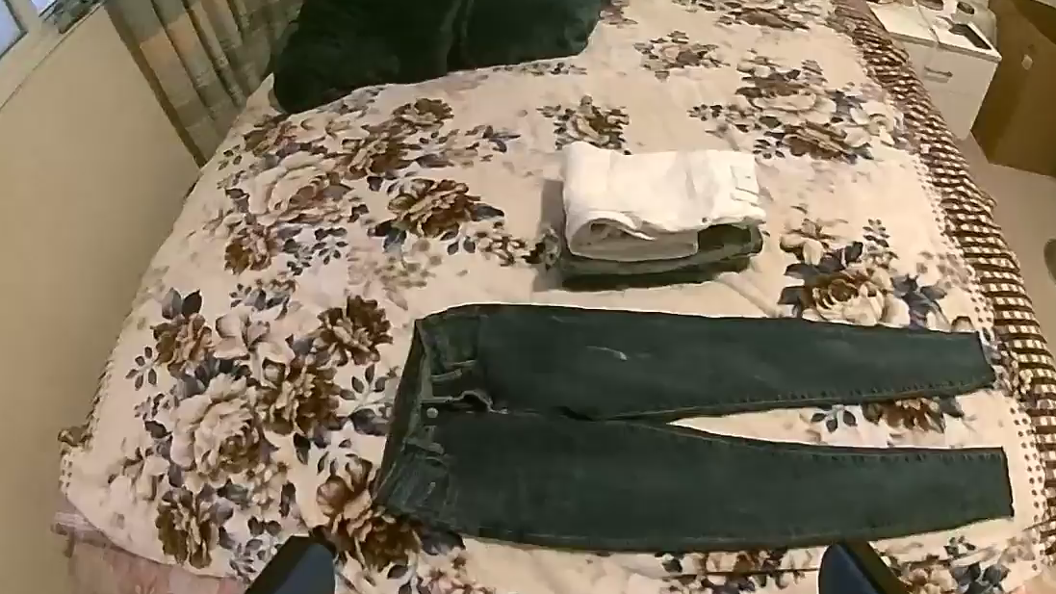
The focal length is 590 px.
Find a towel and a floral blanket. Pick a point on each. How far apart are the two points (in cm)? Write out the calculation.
Towel: at (647, 206), depth ≈ 80.4 cm
Floral blanket: at (235, 427), depth ≈ 80.9 cm
Offset in the image plane ≈ 70.3 cm
Depth offset = 80.9 − 80.4 = 0.5 cm
Distance = √(offset in the image plane² + depth offset²) = √(70.3² + 0.5²) = 70.3 cm
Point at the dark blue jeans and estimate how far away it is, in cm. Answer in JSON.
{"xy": [529, 427], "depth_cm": 75.8}
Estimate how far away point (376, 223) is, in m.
0.991
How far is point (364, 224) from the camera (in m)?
0.993
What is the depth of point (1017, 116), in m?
1.448
